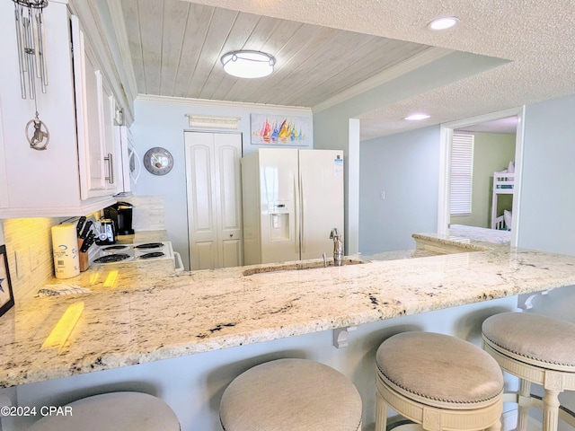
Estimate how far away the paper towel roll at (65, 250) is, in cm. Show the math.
Endpoints: (62, 223), (68, 278)
Physical size ≈ 25.5 cm
Apparent size = √((68 - 62)² + (278 - 223)²) = 55 px
Focal length ≈ 320 px
Distance from the camera = focal length × physical size / apparent size = 320 × 25.5 / 55 = 148.4 cm
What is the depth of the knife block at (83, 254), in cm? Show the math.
Endpoints: (82, 238), (84, 272)
Physical size ≈ 17.3 cm
Apparent size = √((84 - 82)² + (272 - 238)²) = 34 px
Distance from the camera = focal length × physical size / apparent size = 320 × 17.3 / 34 = 162.8 cm
